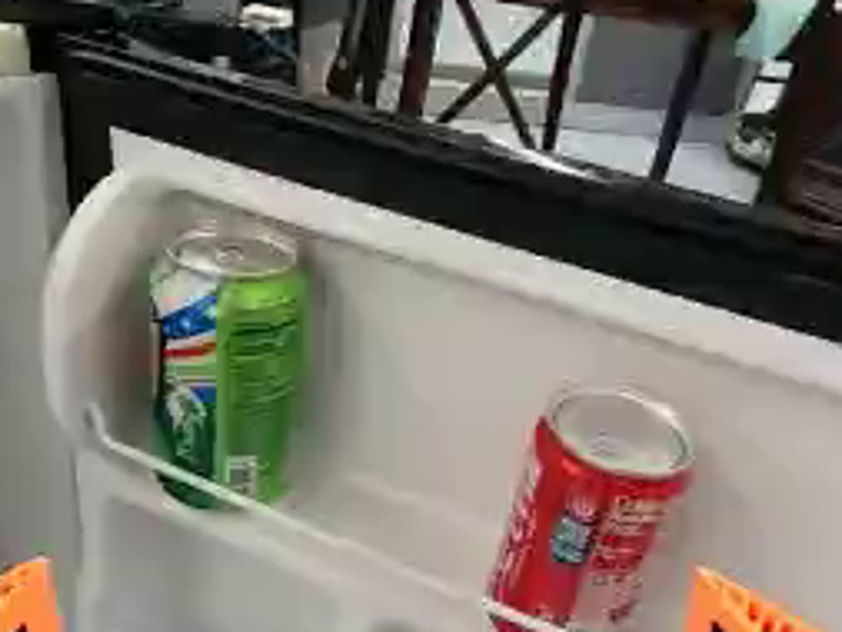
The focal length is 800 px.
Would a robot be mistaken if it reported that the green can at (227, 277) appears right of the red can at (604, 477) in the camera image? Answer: yes
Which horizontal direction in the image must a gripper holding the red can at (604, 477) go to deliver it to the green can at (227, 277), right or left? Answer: left
